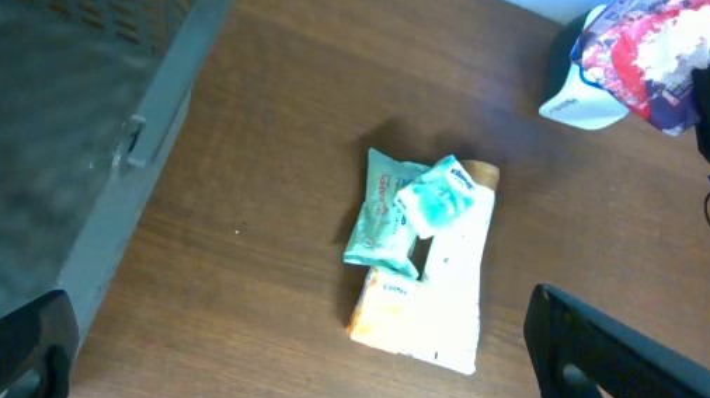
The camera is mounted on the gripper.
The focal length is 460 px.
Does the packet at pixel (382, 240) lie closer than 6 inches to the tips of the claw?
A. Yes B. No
B.
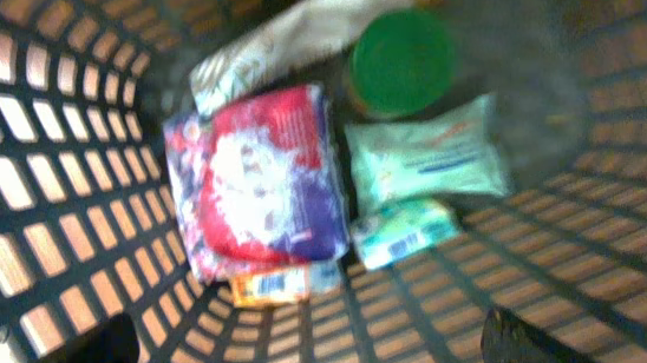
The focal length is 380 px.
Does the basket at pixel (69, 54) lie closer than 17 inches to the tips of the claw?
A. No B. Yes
B.
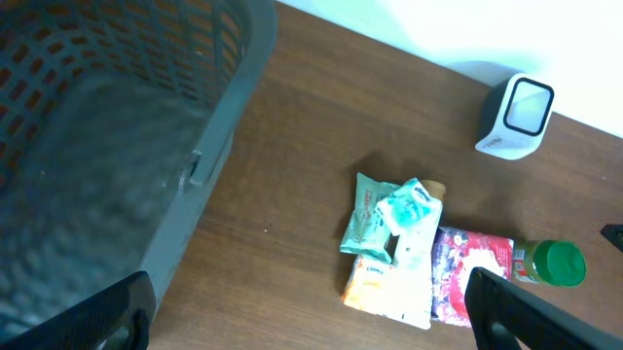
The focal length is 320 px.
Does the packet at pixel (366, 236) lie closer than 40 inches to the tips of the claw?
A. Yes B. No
A.
